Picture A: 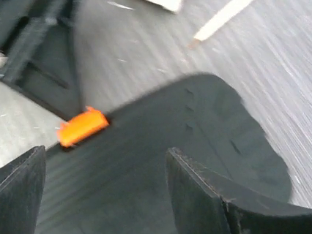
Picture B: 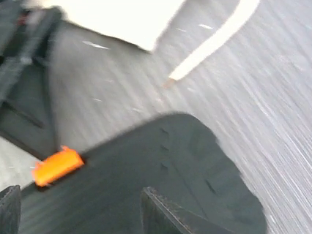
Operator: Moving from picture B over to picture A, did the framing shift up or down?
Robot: Down.
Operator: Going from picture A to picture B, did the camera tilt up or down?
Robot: Up.
